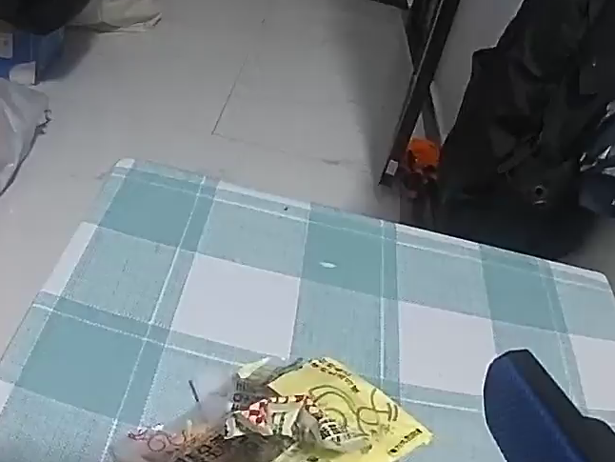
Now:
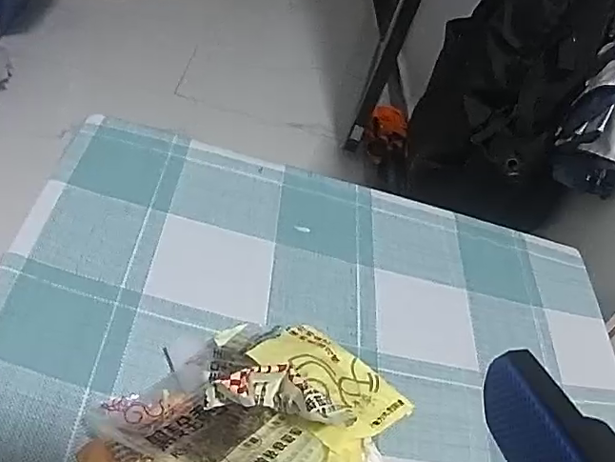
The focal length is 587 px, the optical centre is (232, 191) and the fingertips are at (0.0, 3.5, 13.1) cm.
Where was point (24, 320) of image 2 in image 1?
[55, 355]
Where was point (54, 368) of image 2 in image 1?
[85, 400]
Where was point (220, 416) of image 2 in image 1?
[240, 445]
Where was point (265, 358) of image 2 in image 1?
[285, 389]
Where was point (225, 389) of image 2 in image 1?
[244, 419]
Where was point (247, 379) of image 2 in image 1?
[264, 409]
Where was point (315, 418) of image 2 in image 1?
[330, 446]
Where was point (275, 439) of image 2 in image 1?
out of view
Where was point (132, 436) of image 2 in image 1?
out of view
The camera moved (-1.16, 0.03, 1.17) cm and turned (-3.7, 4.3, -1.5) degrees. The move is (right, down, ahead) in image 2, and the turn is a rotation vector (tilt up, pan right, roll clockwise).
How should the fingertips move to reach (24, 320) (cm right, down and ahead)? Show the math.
Match in image 1: (55, 355)
Lens distortion: too large to triangulate
Depth by eye ≈ 26.5 cm
Right of the camera ≈ -10.0 cm
Down from the camera ≈ 6.2 cm
Offset = (right, down, depth) - fingertips = (-10.0, 6.2, 26.5) - (0.0, 3.5, 13.1) = (-10.0, 2.7, 13.4) cm
Between the fingers? no
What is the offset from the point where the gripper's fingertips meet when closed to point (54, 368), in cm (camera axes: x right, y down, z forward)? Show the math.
Match in image 1: (85, 400)
Lens distortion: noticeable, but triangulation still works here
With the camera's turn undone = (85, 400) rotated by (3.7, -4.3, 1.5) degrees = (36, 358)
Parallax in x = 36 - 54 = -18 px
Pixels from centre = 36 - 232 = -196 px
Depth = (focal length · move right - pixels from centre · move ahead) / parallax = (587 · (-1.16) - (-196) · 1.17) / (-18) = (-680.92 - (-229.32)) / (-18) = -451.6 / (-18) = 25.1 cm
Right of the camera ≈ -8.1 cm
Down from the camera ≈ 8.1 cm
Offset = (right, down, depth) - fingertips = (-8.1, 8.1, 25.1) - (0.0, 3.5, 13.1) = (-8.1, 4.6, 12.0) cm
Between the fingers? no
